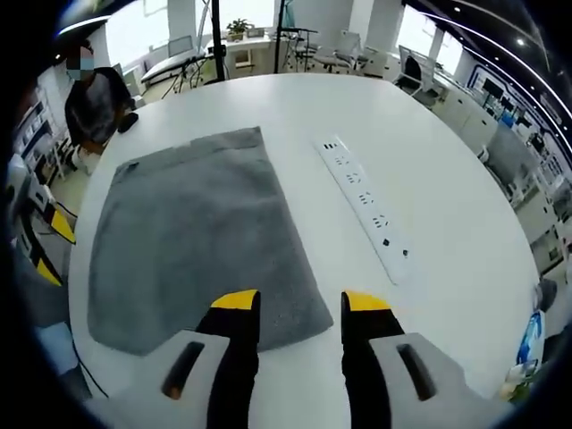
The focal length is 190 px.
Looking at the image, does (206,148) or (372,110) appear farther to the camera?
(372,110)

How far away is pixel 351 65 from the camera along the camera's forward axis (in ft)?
7.428

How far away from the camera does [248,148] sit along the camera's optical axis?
317mm

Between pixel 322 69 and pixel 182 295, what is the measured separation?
3.517 m

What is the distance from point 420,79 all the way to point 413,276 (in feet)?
8.241

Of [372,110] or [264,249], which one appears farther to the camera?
[372,110]

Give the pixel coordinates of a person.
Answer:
(93,99)

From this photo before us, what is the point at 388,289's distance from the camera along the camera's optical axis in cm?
19.5

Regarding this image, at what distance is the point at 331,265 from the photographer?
211mm

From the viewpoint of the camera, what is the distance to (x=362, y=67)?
2751 millimetres

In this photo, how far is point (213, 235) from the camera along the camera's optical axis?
221mm

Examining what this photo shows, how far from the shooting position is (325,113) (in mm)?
409

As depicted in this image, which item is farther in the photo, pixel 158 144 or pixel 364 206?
pixel 158 144

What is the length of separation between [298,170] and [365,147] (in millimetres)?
156

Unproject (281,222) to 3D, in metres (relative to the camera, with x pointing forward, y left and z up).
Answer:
(0.238, 0.016, -0.018)

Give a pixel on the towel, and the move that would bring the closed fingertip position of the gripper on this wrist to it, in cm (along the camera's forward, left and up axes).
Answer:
[192,232], offset (9.3, 14.5, 2.2)

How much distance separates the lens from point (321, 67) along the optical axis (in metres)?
2.595

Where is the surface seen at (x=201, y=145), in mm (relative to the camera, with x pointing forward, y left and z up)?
(320, 180, 121)

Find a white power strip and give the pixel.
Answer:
(364, 206)

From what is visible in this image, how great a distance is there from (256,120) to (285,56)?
6.974ft
